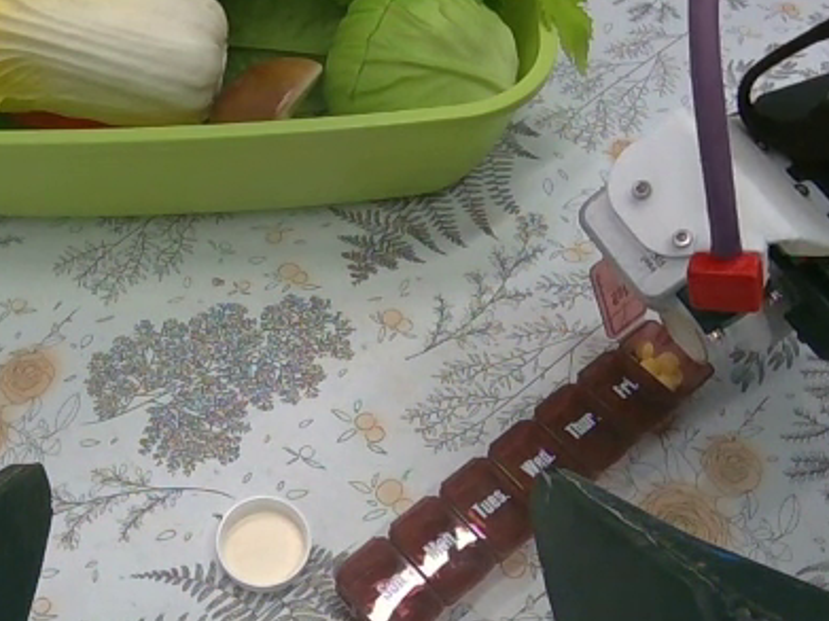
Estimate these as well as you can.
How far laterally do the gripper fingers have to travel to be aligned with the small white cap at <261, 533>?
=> 1.5 cm to the left
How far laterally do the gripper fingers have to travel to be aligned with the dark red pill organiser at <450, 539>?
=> 6.2 cm to the right
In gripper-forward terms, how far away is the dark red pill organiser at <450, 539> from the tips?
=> about 8.6 cm
